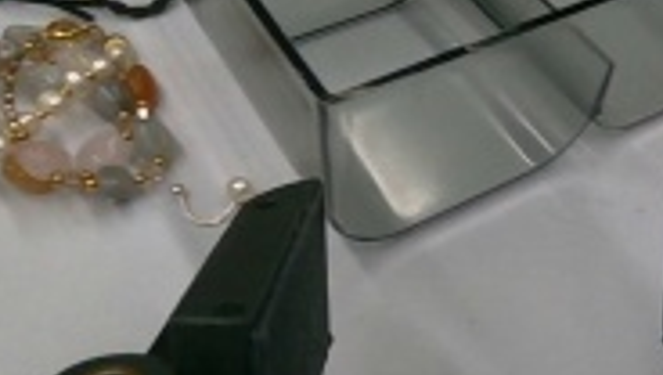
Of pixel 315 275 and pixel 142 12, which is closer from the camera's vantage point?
pixel 315 275

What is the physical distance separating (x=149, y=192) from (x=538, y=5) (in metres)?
0.088

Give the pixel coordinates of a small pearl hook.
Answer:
[236, 189]

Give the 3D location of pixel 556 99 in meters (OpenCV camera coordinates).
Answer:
(0.043, -0.017, 0.144)

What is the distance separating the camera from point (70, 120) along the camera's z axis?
0.584 ft

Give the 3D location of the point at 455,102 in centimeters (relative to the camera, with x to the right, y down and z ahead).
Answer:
(2.1, -1.4, 12.8)

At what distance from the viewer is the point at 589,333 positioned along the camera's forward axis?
5.50 inches

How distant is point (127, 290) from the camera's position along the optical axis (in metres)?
0.151

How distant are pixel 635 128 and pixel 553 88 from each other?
4.2cm

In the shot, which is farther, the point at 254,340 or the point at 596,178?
the point at 596,178

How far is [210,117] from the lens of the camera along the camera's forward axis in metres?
0.177

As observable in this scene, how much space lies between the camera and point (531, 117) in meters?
0.144

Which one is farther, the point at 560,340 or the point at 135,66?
the point at 135,66

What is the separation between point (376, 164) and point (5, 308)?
0.073 metres

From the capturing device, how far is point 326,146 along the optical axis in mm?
122

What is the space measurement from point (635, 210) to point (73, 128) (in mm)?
121

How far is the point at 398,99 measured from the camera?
0.120 meters

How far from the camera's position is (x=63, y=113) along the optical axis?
17.8cm
